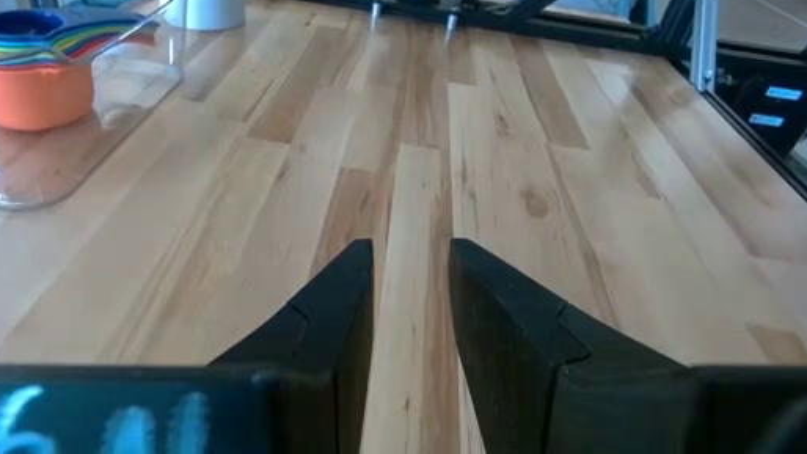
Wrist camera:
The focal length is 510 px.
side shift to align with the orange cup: 25.4cm to the left
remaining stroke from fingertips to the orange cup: 26.3cm
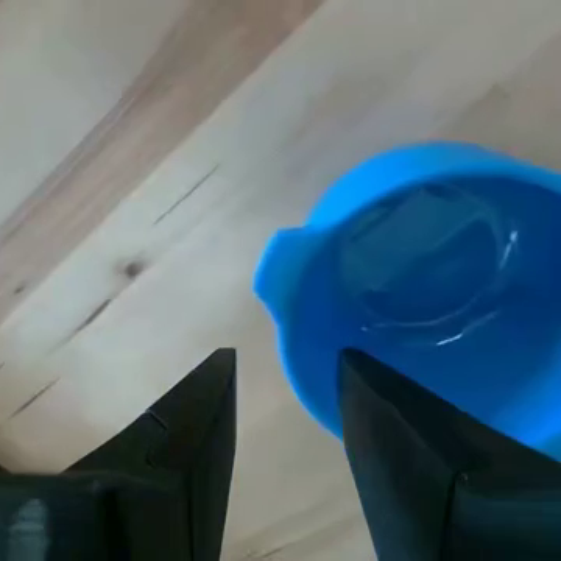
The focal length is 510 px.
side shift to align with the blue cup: 5.2cm to the right
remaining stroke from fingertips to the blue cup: 4.1cm
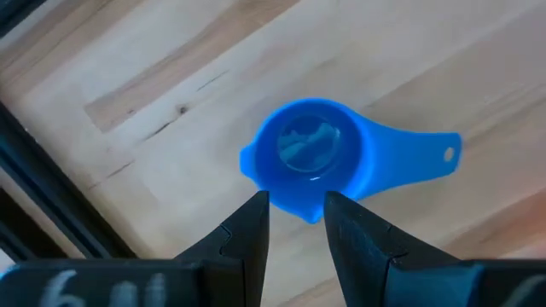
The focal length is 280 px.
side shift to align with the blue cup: 2.5cm to the right
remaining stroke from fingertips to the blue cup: 10.2cm
